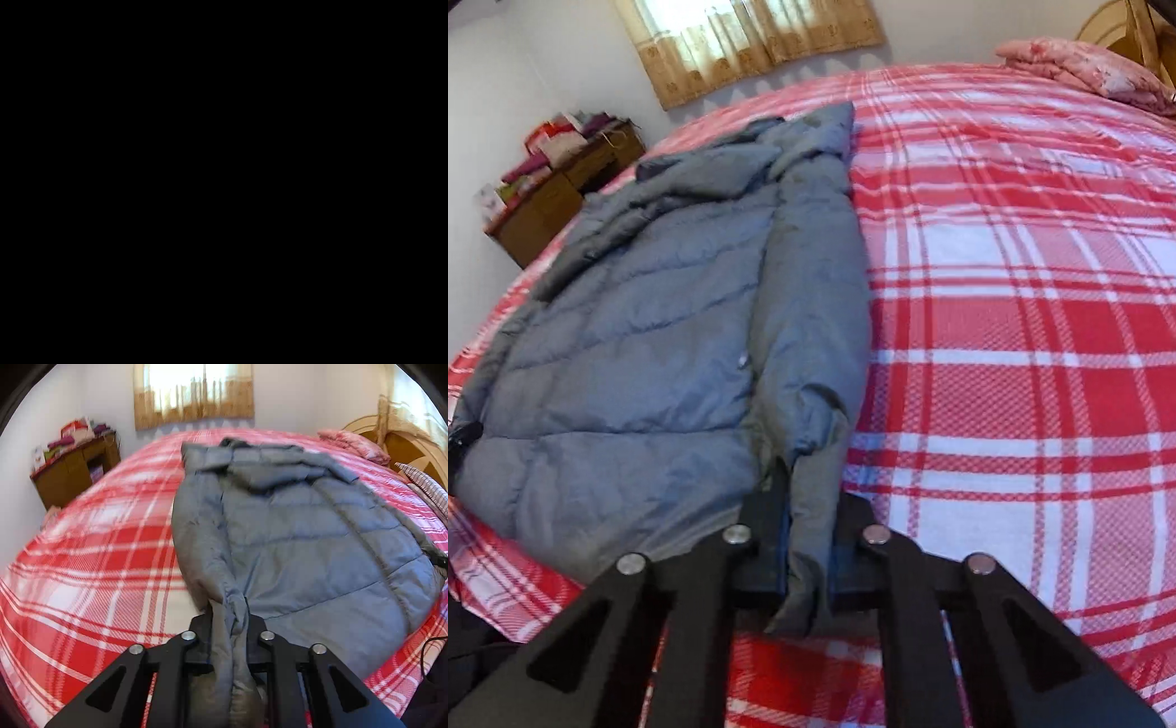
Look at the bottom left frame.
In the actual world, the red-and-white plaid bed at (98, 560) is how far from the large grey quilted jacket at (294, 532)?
Just about 26.0 cm.
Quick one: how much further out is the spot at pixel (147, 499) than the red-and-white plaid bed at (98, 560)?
I'd say 9.2 cm.
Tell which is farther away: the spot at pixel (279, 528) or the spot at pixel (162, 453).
Looks like the spot at pixel (162, 453).
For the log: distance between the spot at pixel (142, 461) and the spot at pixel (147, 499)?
Best guess: 36.3 cm.
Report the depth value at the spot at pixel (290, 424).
Approximately 176.5 cm.
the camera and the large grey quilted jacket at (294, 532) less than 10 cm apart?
No
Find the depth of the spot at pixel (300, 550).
I'd estimate 17.3 cm.
